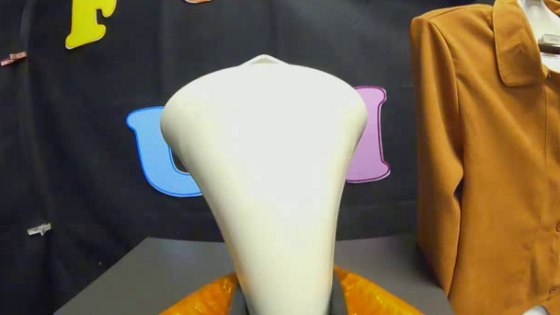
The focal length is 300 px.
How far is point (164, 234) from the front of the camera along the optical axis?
931 mm

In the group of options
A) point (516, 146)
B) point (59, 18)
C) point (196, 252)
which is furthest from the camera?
point (59, 18)

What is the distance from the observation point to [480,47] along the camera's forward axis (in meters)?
0.29

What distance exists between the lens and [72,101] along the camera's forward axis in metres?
0.82

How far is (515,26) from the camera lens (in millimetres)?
257

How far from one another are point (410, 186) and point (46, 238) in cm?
135.7

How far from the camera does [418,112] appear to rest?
350 mm

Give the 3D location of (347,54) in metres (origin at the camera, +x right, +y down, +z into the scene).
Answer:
(0.195, -0.340, 0.812)

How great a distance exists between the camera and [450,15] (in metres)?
0.30

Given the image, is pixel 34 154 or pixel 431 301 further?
pixel 34 154

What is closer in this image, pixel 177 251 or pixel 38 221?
pixel 177 251

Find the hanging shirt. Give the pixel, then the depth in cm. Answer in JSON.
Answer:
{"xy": [512, 167], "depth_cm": 30.1}

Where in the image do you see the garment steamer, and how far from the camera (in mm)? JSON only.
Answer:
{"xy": [269, 184], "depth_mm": 119}

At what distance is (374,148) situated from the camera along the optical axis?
854mm

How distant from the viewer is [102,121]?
840 millimetres

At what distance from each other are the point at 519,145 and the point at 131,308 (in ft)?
1.90

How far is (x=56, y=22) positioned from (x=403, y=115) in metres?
1.25

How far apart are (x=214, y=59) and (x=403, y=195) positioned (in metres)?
0.74

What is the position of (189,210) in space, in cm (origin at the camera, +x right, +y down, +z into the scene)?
(-28.5, 19.4, 91.1)
